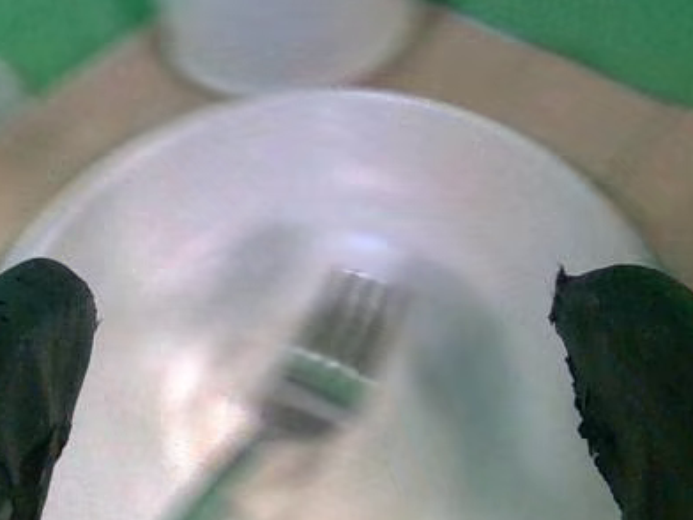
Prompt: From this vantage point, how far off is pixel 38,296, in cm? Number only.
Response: 8.3

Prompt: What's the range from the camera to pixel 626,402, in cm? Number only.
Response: 8.7

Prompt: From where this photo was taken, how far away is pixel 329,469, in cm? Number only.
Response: 17.5

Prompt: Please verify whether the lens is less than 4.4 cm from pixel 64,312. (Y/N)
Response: N

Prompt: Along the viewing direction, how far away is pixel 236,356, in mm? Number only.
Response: 193

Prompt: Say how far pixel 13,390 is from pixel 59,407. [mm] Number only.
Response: 14

